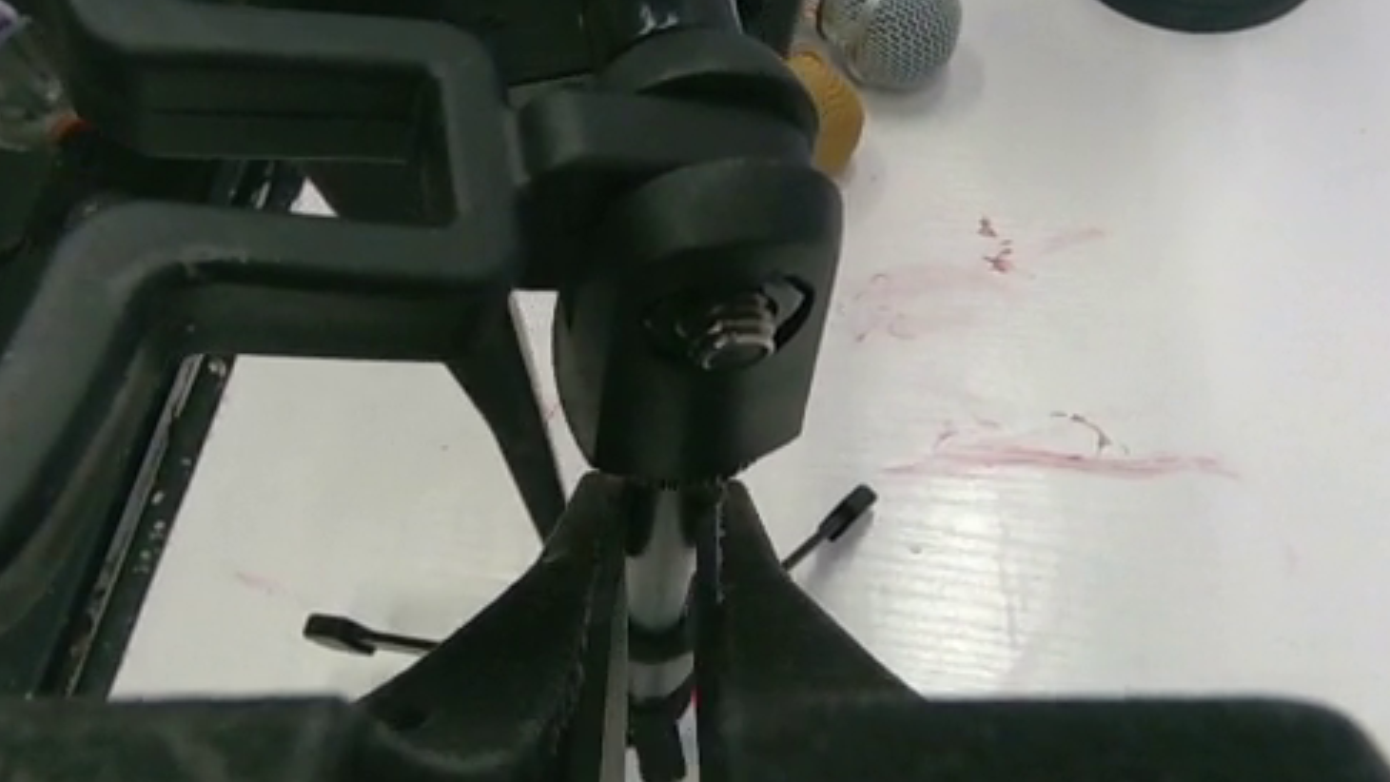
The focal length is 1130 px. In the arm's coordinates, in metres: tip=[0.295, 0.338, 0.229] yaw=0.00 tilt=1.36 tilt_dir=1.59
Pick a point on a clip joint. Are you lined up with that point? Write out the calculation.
Clip joint: at (692, 283)
Going straight down, the gripper lands at: (675, 507)
Gap right in the image ≈ 0.007 m
Gap up in the image ≈ 0.002 m
Image right, in the arm's axes = (cos(yaw), sin(yaw)) = (cos(0.00), sin(0.00)) = (1.000, 0.000)
Image up, in the arm's axes = (-sin(yaw), cos(yaw)) = (0.000, 1.000)
Move = gap right × image right + gap up × image up = 0.007 × (1.000, 0.000) + 0.002 × (0.000, 1.000) = (0.007, 0.002) m
Goal = tip + move = (0.295, 0.338) + (0.007, 0.002) = (0.302, 0.340) m
Length of the move = √(0.007² + 0.002²) = 0.007 m
Lined up (within 0.02 m)? 0.007 < 0.02, so yes
